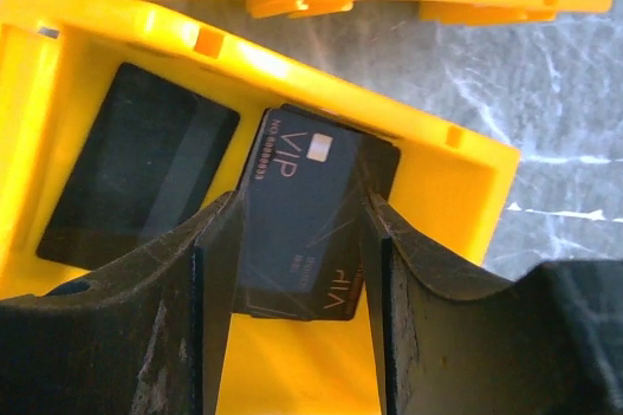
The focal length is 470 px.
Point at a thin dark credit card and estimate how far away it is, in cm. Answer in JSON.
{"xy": [307, 169], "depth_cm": 19.3}
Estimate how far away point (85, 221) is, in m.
0.19
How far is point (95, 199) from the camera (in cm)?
18.9
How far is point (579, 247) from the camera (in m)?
0.33
